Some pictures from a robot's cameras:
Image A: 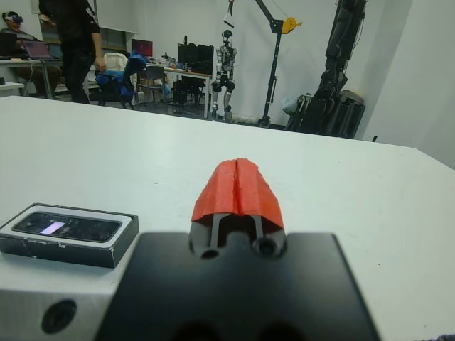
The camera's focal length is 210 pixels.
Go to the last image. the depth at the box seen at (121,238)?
Approximately 18.2 centimeters.
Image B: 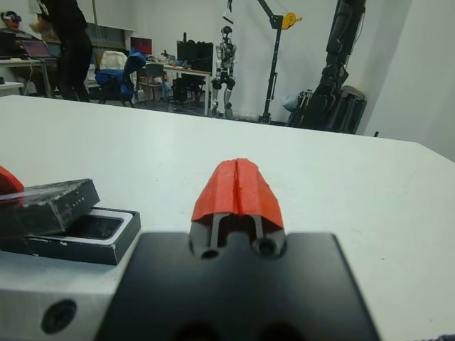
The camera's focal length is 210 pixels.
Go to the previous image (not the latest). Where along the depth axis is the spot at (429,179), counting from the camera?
Approximately 47.6 centimeters.
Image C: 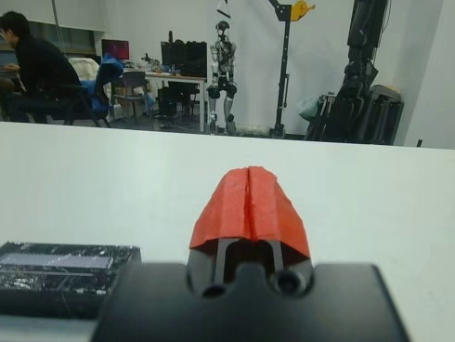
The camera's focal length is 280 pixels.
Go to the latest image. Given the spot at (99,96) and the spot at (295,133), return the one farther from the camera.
the spot at (295,133)
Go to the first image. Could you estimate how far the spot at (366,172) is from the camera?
46.1 centimeters, roughly.
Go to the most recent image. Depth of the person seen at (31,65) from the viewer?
235.2 centimeters, roughly.
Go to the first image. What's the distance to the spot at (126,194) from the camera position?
Close to 27.7 centimeters.
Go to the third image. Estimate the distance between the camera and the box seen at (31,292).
Somewhere near 18.2 centimeters.
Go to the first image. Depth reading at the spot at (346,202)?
The camera is 33.8 centimeters from the spot at (346,202).
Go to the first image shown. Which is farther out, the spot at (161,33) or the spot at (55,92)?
The spot at (161,33) lies farther out.
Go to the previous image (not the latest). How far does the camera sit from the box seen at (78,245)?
It's 16.7 centimeters away.
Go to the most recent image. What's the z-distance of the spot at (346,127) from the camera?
That's 185.5 centimeters.
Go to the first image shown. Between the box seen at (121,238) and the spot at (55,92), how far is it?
Estimated: 329.4 centimeters.
